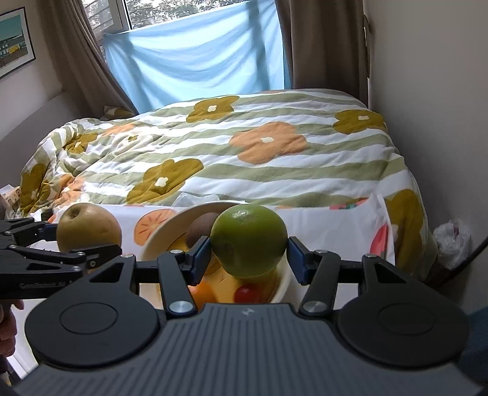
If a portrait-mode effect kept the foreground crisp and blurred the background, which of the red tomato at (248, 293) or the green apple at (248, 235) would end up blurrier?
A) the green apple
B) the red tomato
B

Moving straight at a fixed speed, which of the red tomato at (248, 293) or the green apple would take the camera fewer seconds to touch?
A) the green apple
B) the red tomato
A

